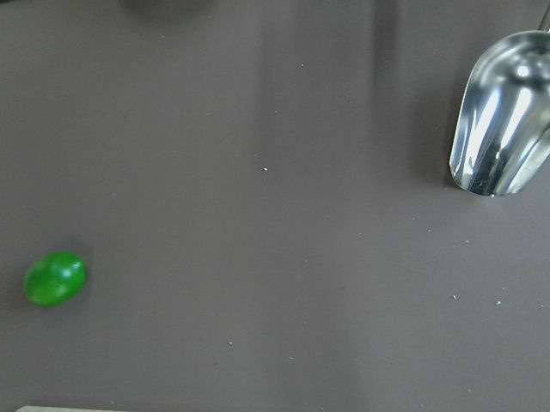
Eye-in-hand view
[request] camera to point 479,378 distance pls
Report lengths in inches. Just the number.
[reply] 14.6
[request] camera to point 502,15 distance pls
Report lengths in inches. Just the number.
[reply] 15.5
[request] camera to point 392,374 distance pls
Report lengths in inches. Just the number.
[reply] 15.2
[request] camera to point 519,182 distance pls
Report lengths in inches. Just the number.
[reply] 14.2
[request] camera to point 515,43 distance pls
Report lengths in inches. Just the number.
[reply] 14.0
[request] camera to point 260,113 distance pls
Report lengths in inches. Just the number.
[reply] 17.0
[request] What's the camera depth reading for point 460,261 in inches? Just the number.
[reply] 15.1
